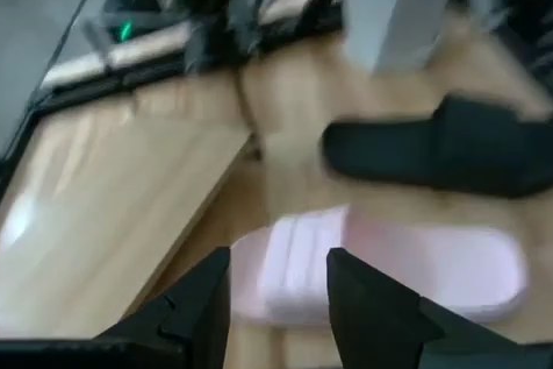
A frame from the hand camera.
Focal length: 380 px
If we only count the gripper's forward direction, how far is the pink slide at x=460, y=263 from the fingertips? Measure in mm. Return JSON.
Answer:
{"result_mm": 187}
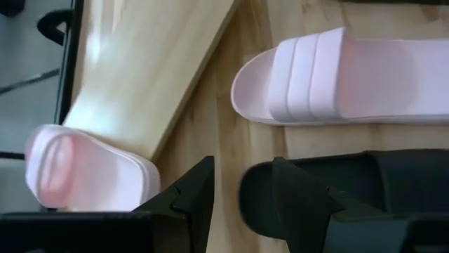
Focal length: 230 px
If we only count the gripper's forward direction, how far is the strap at x=331, y=39 from the fingertips? Measure in mm. Return JSON.
Answer:
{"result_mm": 144}
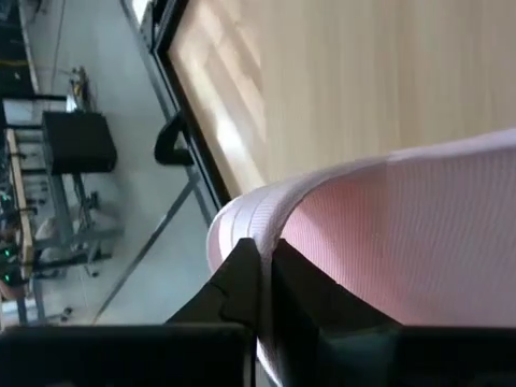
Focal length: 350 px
If we only count the gripper's forward direction, how far is the pink slide from the fingertips? Measure in mm. Return JSON.
Answer:
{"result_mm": 18}
